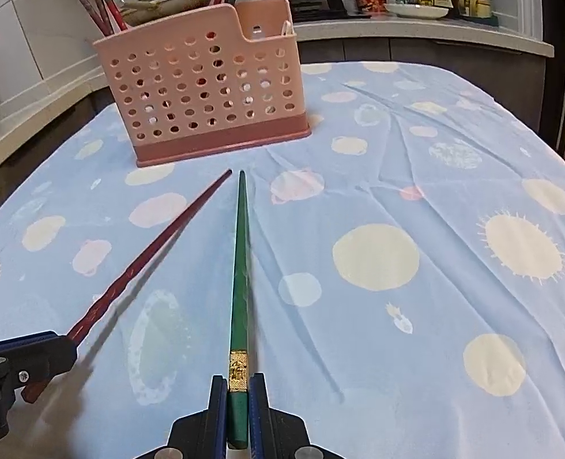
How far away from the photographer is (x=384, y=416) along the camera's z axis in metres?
0.129

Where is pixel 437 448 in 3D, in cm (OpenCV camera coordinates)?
(6.5, 8.2, 11.3)

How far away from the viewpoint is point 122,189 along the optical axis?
320 mm

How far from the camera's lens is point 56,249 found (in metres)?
0.259

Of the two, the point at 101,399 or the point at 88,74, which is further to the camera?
the point at 88,74

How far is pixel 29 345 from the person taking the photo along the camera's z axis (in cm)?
11.8

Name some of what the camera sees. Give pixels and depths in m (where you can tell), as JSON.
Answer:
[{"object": "green chopstick", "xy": [239, 270]}, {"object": "holder", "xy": [203, 85], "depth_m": 0.310}]

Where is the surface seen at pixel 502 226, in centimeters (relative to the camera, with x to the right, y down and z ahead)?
(15.3, -0.9, 21.5)

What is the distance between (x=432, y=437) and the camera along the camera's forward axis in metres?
0.117

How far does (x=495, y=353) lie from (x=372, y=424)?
7.2cm

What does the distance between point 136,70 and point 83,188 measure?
13.9 cm

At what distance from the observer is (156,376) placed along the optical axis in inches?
6.10

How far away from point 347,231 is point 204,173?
0.493 ft

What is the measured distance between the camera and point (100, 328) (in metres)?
0.184

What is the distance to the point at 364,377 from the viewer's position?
145mm

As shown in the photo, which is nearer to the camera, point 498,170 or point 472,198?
point 472,198

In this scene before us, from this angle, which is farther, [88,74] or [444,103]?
[88,74]

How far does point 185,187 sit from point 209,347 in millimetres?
170
